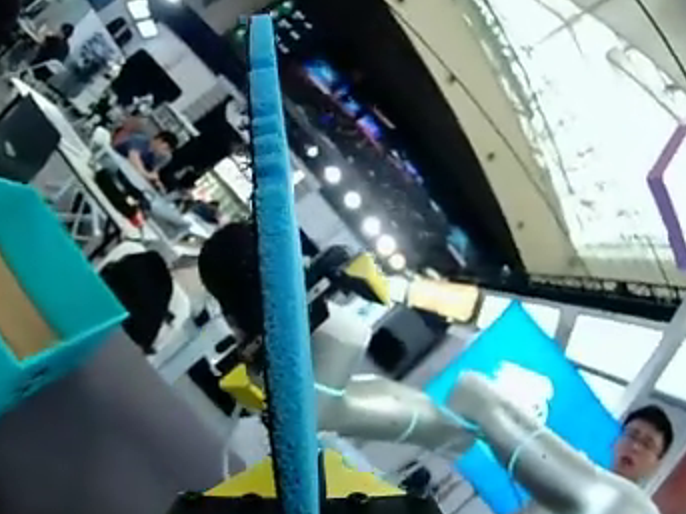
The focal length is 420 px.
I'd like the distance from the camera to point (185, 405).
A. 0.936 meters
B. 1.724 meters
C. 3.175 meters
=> A
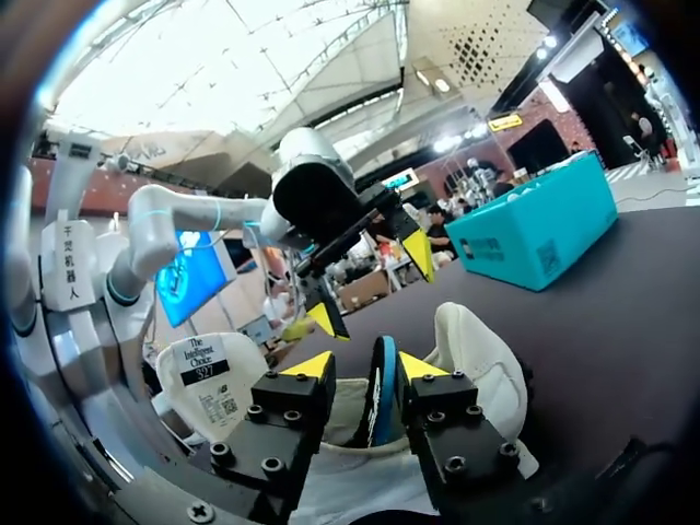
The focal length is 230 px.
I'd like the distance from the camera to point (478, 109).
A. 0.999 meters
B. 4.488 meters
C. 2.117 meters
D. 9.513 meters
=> B
